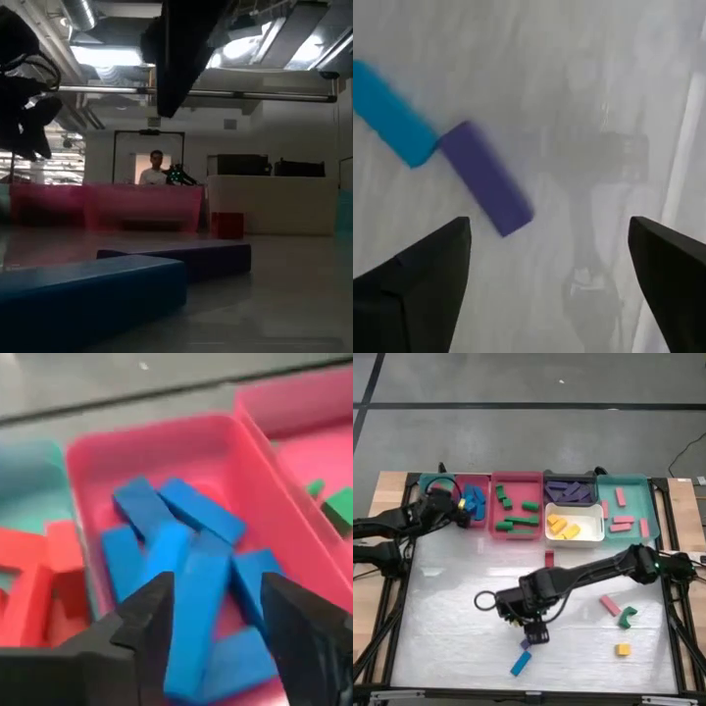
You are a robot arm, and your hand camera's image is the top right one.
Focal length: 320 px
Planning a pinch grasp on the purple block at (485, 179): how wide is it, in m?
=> 0.03 meters, roughly.
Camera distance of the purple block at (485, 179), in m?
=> Estimated at 0.20 meters.
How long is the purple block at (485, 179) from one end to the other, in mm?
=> That's around 75 millimeters.
